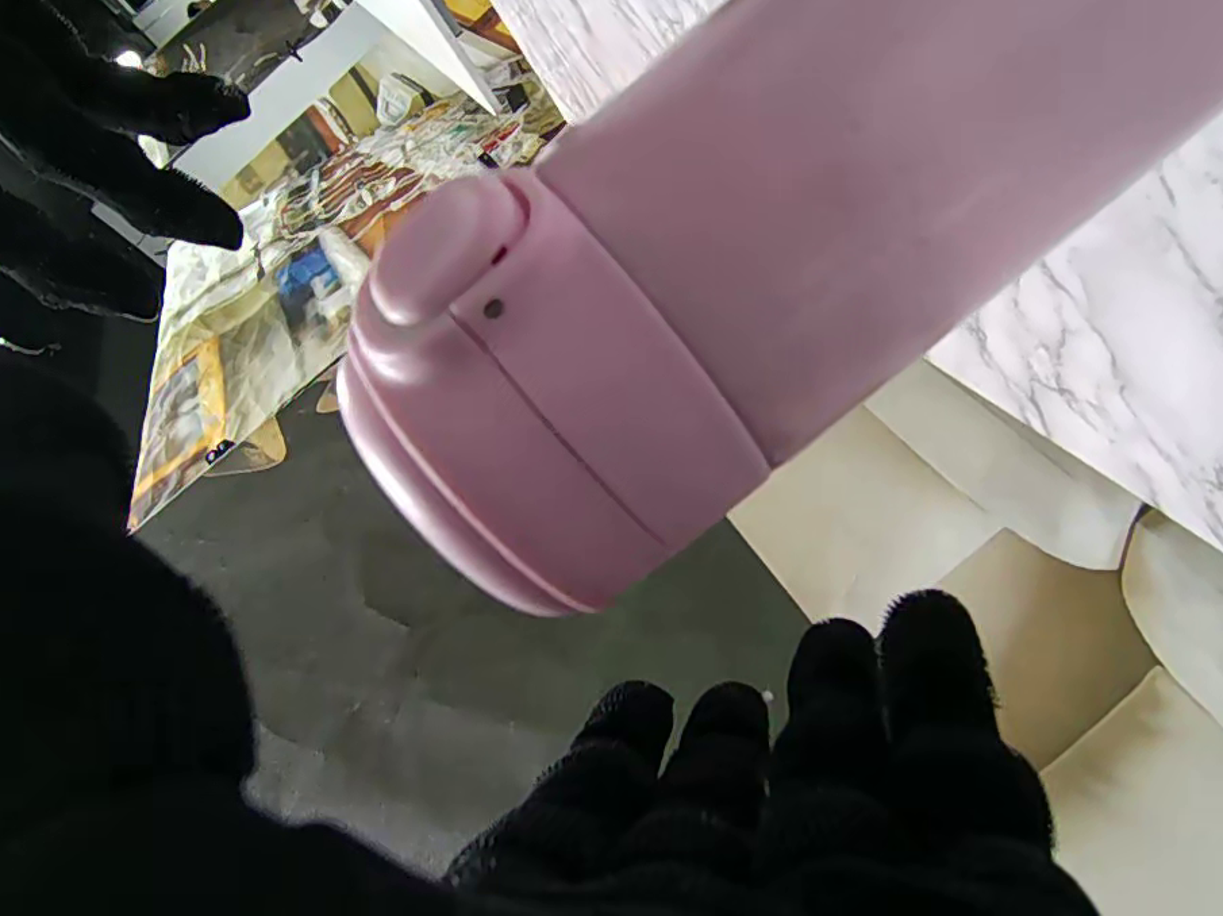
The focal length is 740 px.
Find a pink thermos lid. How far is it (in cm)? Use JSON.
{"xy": [645, 303], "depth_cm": 9.7}
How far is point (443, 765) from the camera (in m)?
0.59
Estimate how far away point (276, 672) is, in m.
0.71
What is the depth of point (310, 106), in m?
2.78
